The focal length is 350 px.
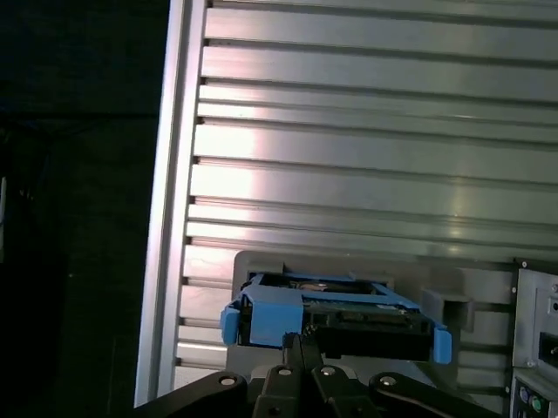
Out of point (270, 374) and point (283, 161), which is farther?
point (283, 161)

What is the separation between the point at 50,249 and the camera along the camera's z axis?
1.177 metres

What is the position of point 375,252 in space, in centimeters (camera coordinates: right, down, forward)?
(9.4, 3.7, 33.2)

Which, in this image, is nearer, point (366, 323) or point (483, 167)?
point (366, 323)

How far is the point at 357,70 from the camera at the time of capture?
1.101ft

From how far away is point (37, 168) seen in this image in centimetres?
113.8

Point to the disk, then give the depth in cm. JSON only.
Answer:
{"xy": [331, 317], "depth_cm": 18.1}

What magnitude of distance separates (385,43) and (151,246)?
305mm

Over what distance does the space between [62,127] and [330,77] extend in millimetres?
1159

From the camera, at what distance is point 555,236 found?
326 millimetres

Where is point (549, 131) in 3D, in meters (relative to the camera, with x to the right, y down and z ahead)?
(0.261, -0.079, 0.327)

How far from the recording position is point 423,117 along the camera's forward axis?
333mm

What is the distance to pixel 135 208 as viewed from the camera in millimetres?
1168

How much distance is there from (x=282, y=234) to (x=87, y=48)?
127.6 centimetres

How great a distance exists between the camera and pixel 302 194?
336mm

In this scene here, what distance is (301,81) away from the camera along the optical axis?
0.338 metres

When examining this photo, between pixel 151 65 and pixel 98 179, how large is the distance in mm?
439

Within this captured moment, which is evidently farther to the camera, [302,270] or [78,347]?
[78,347]
